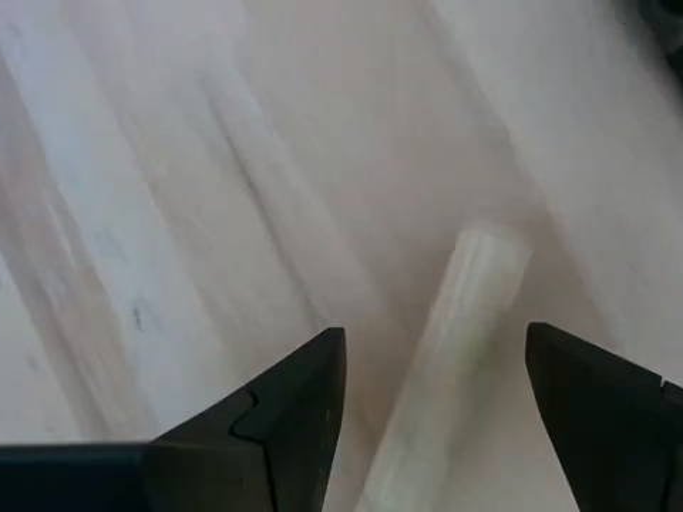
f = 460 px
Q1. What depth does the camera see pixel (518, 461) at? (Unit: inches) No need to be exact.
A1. 4 in

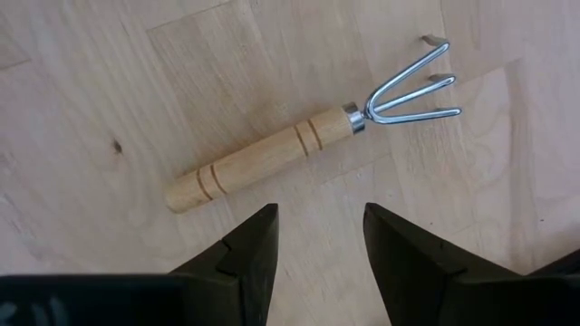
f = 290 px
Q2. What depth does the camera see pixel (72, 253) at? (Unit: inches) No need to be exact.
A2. 6 in

